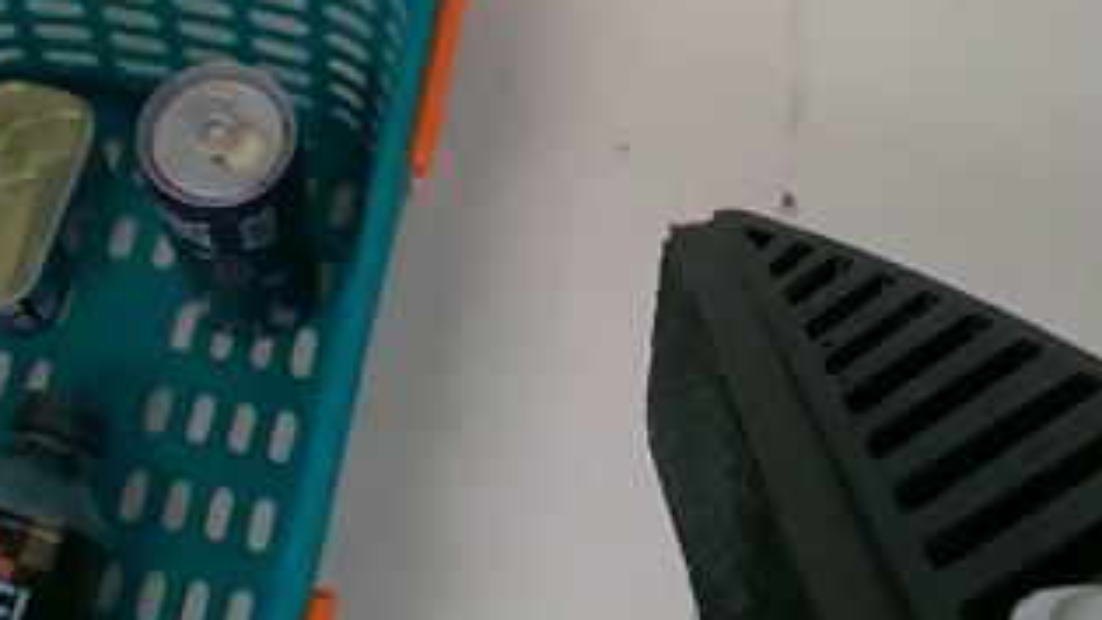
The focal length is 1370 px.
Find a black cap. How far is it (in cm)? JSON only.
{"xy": [57, 422], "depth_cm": 53.0}
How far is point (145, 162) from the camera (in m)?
0.463
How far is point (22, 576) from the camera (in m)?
0.492
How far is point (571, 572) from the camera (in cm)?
41.7
